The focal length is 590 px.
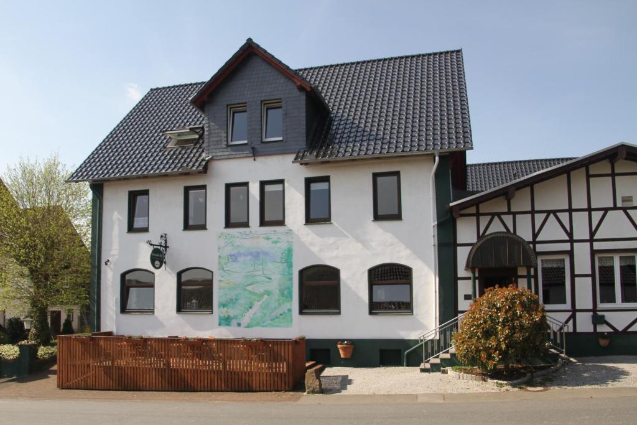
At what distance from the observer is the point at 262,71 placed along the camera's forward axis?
62.8ft

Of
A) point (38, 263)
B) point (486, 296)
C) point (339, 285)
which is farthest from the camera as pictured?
point (38, 263)

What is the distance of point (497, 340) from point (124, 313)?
12.3 m

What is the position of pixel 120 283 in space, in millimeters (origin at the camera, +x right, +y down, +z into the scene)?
(-6630, 2380, 19828)

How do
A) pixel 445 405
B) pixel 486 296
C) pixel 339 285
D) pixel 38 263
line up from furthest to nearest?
pixel 38 263
pixel 339 285
pixel 486 296
pixel 445 405

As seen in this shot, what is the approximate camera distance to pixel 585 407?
10.8 meters

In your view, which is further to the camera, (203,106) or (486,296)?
(203,106)

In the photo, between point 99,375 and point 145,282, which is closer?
point 99,375

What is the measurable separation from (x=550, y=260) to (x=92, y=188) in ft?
49.1

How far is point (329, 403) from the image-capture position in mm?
12695

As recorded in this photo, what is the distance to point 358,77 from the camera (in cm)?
2152

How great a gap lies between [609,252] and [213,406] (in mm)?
11217

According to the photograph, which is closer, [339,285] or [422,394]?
[422,394]

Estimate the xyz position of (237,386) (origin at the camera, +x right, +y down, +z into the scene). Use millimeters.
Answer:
(-1998, 4319, 14648)

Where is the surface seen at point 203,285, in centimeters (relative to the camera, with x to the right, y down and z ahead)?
(-371, 234, 1897)

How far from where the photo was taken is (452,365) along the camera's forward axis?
15.2 metres

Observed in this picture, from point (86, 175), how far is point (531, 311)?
578 inches

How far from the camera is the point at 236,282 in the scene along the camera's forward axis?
18484 mm

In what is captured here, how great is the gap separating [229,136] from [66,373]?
8.57 m

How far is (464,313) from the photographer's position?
14.4 metres

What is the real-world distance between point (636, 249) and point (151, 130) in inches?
648

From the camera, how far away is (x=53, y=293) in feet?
74.0

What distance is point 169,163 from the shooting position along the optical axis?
19.4m
